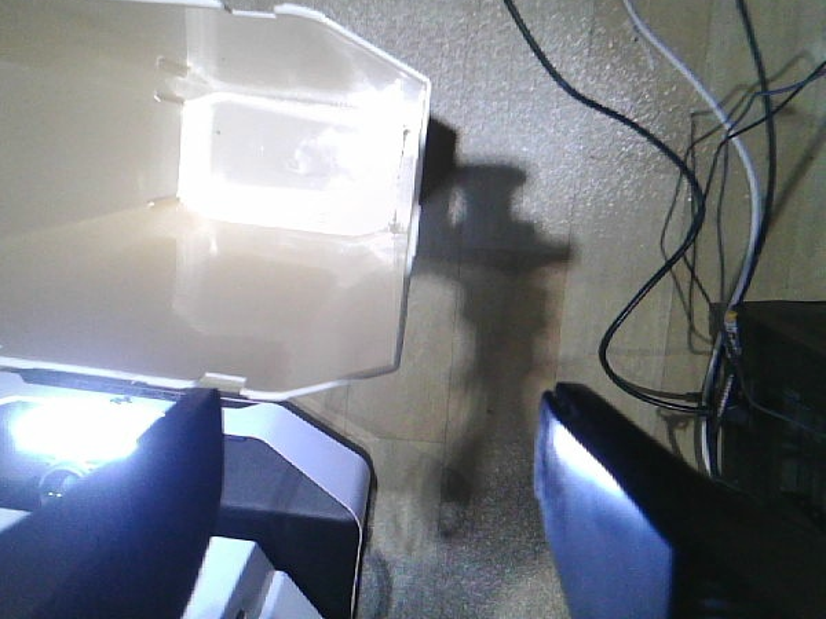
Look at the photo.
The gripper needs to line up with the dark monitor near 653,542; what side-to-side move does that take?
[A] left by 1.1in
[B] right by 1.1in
B
